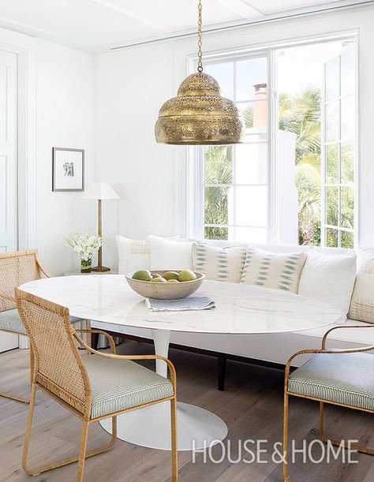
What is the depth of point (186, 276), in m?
2.650
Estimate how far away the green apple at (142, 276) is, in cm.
266.4
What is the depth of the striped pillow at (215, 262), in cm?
402.3
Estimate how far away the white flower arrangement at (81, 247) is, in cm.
461.3
